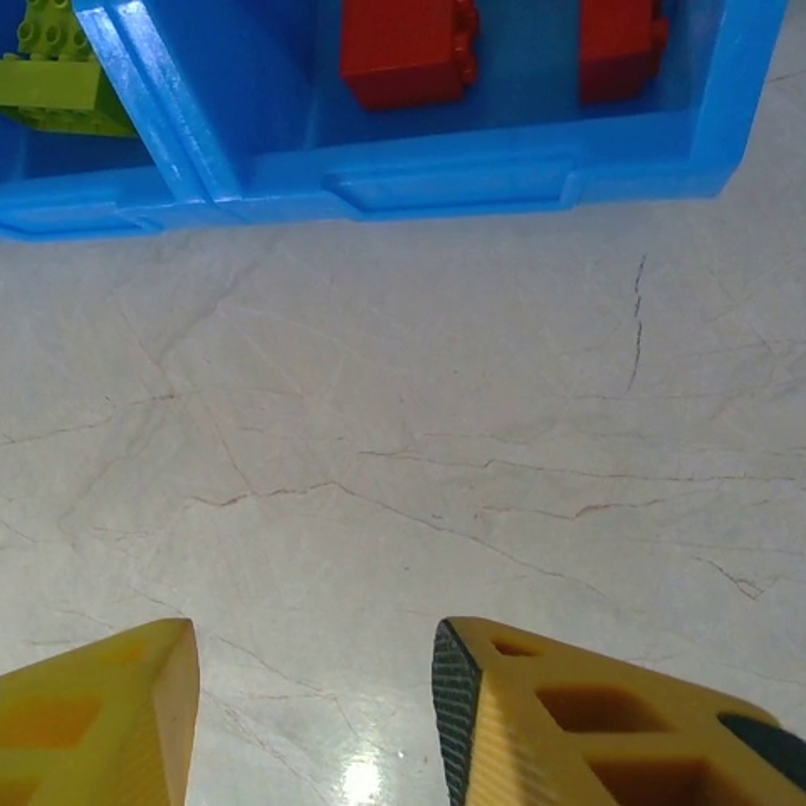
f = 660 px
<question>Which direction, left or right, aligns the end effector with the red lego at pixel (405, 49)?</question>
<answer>Right.</answer>
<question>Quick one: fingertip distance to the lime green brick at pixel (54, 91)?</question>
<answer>0.26 m.</answer>
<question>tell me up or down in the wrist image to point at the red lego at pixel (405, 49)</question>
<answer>Up.</answer>
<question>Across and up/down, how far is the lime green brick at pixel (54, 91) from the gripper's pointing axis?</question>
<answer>Left: 0.11 m / up: 0.07 m.</answer>
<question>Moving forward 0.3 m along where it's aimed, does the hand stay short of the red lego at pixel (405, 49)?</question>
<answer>No.</answer>
